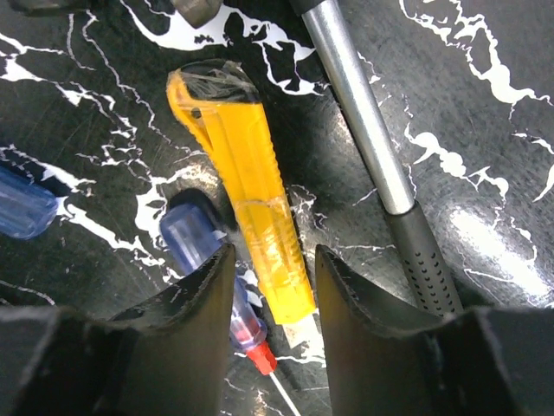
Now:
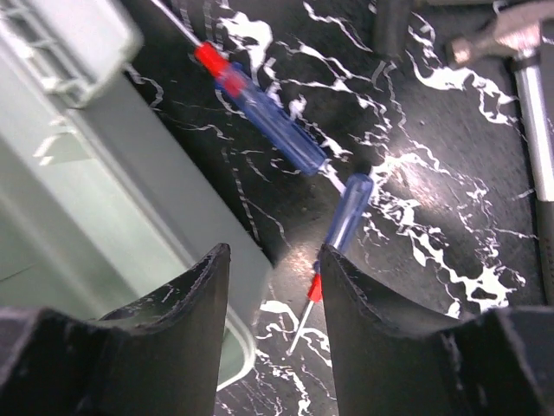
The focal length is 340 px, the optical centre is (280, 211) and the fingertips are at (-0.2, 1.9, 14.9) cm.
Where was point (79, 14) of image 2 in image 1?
out of view
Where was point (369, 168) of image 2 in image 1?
[131, 199]
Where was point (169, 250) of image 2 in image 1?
out of view
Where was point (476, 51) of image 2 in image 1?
out of view
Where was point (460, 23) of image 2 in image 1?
out of view
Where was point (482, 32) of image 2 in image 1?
out of view
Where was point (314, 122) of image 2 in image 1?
[10, 143]
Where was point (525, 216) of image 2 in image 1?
[375, 223]
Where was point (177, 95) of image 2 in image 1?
out of view
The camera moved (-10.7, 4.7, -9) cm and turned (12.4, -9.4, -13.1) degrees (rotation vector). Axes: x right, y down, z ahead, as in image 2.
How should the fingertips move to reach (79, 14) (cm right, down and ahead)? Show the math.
In image 1: out of view, so can't triangulate
Depth: about 16.7 cm
Right of the camera: about -10.0 cm
Down from the camera: about -9.8 cm
From the fingertips = (right, down, depth) - fingertips = (-10.0, -9.8, 16.7) - (-0.2, 1.9, 14.9) = (-9.8, -11.7, 1.8) cm
Would the fingertips close on that exact spot? no
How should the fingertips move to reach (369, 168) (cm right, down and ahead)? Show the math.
In image 1: (131, 199)
Lens distortion: small
Without the rotation = (131, 199) rotated by (-12.4, 9.4, 13.1) degrees = (191, 245)
Disparity in x = 191 - 369 = -178 px
Pixels from centre = 191 - 280 = -89 px
Depth = (focal length * move right - pixels from centre * move ahead) / disparity = (340 * (-10.7) - (-89) * (-9)) / (-178) = (-3638 - 801) / (-178) = -4439 / (-178) = 24.9 cm
Right of the camera = (x - centre x) * depth / focal length = (369 - 280) * 24.9 / 340 = 6.5 cm
Down from the camera = (y - centre y) * depth / focal length = (168 - 211) * 24.9 / 340 = -3.1 cm
From the fingertips = (right, down, depth) - fingertips = (6.5, -3.1, 24.9) - (-0.2, 1.9, 14.9) = (6.7, -5.0, 10.0) cm
Would the fingertips close on that exact spot? no
